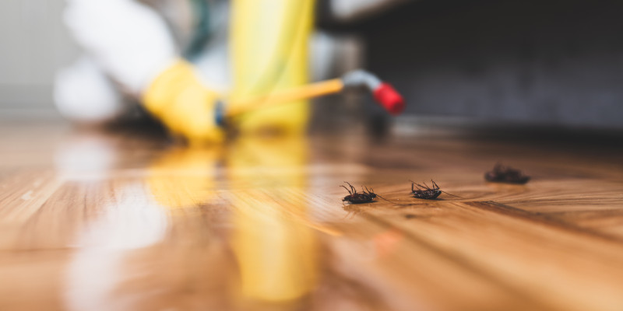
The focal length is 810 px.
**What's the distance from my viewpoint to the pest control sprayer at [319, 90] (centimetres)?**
124.0

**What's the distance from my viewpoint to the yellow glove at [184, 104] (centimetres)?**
132.1

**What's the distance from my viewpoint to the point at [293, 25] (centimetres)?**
149.2

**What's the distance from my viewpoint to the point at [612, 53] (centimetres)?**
118.4

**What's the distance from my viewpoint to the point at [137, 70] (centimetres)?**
153.1

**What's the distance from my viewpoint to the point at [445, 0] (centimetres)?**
154.0

